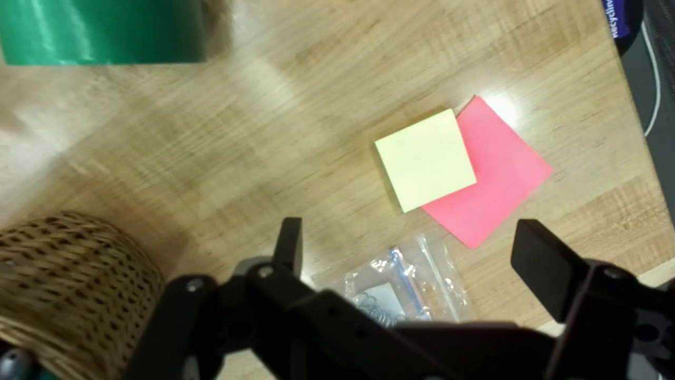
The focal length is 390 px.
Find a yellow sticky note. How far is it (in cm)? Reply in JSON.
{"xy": [423, 152], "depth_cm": 24.6}
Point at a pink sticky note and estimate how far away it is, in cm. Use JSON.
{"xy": [512, 170], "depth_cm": 26.0}
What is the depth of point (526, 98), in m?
0.25
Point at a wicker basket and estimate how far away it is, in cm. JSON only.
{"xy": [83, 283], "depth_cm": 19.4}
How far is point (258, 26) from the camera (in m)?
0.22
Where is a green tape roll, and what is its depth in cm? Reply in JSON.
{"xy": [57, 32], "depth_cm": 14.0}
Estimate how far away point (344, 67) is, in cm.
23.3
